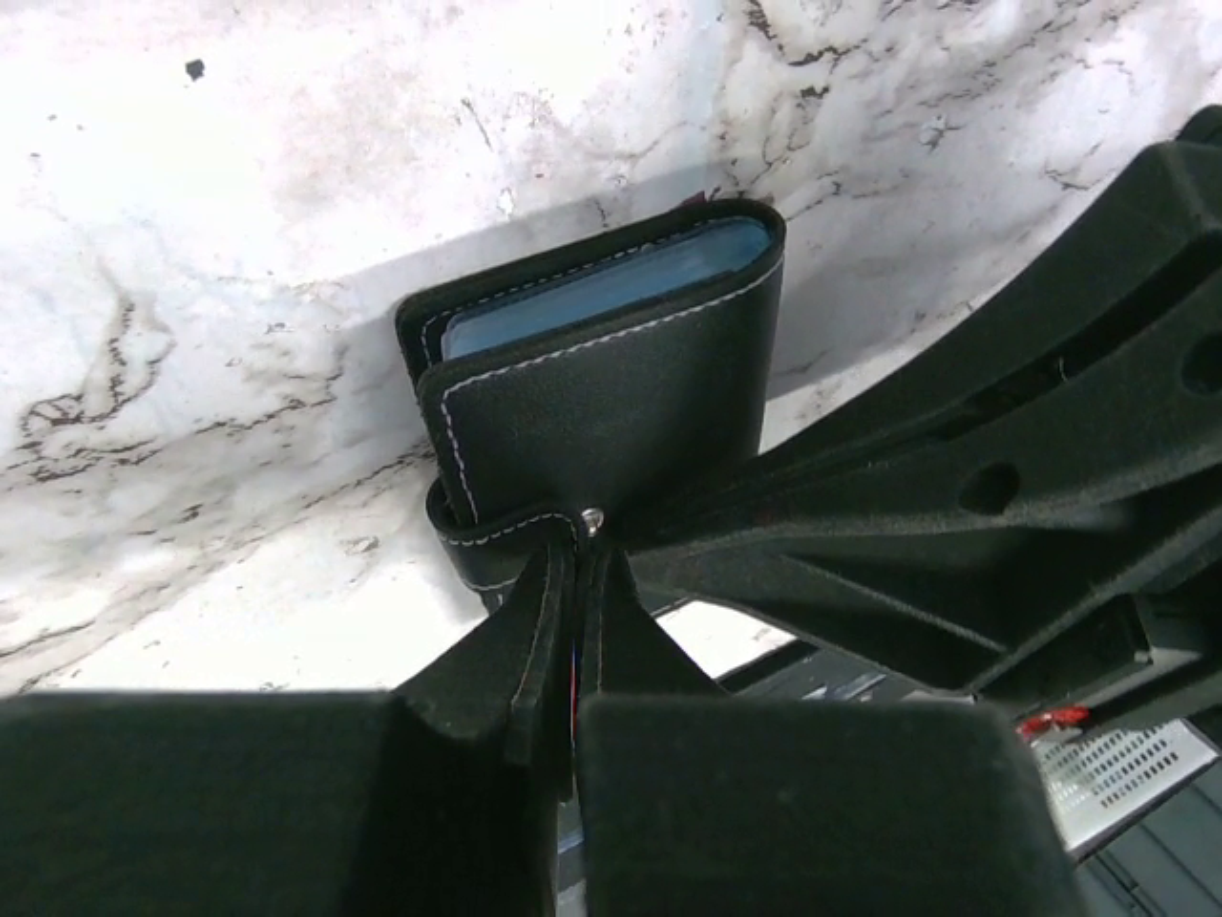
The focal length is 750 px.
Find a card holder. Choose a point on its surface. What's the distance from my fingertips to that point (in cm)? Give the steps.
Where the fingertips would meet: at (583, 562), depth: about 14.9 cm
Card holder: at (602, 411), depth: about 13.7 cm
Ahead = object depth - fingertip depth = 13.7 - 14.9 = -1.2 cm
Right of the fingertips: about 0.4 cm
Down from the fingertips: about -2.9 cm
Total distance = sqrt(ahead^2 + right^2 + down^2) = sqrt((-1.2)^2 + 0.4^2 + (-2.9)^2) = 3.2 cm
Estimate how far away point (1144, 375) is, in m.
0.099
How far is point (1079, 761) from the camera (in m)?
0.860
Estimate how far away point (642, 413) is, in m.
0.142
